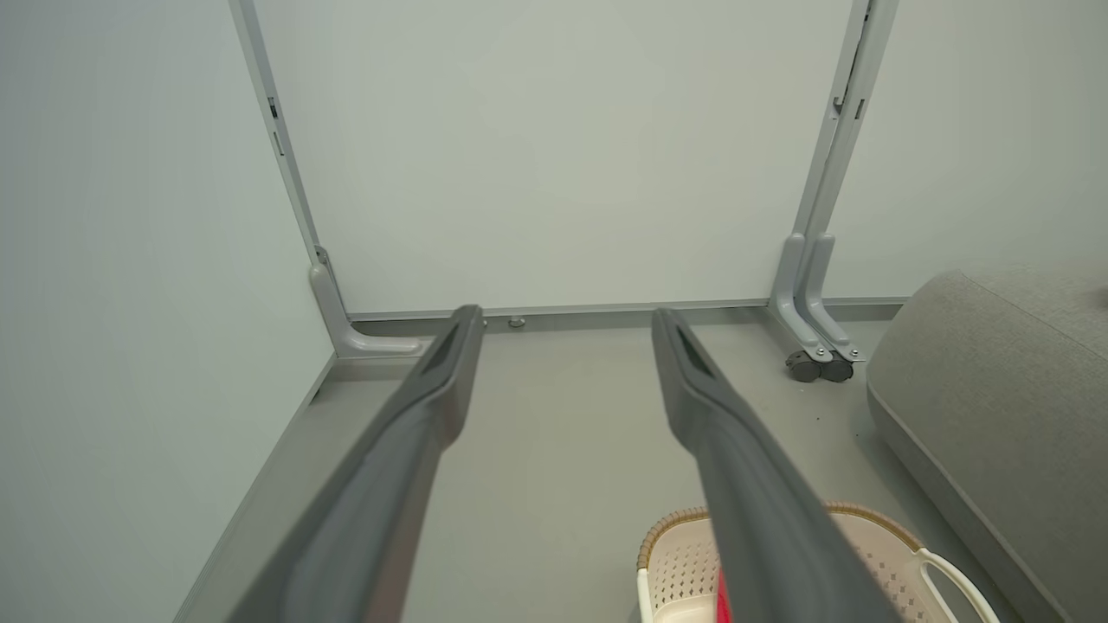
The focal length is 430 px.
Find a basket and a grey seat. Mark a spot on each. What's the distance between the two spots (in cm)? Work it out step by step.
Basket: at (679, 556), depth ≈ 46.1 cm
Grey seat: at (987, 375), depth ≈ 46.9 cm
Gap in the image plane ≈ 40.9 cm
Depth gap = 46.9 - 46.1 = 0.8 cm
Distance = √(gap in the image plane² + depth gap²) = √(40.9² + 0.8²) = 40.9 cm
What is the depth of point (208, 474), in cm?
46.1
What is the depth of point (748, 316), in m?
1.010
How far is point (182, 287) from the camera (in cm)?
43.6
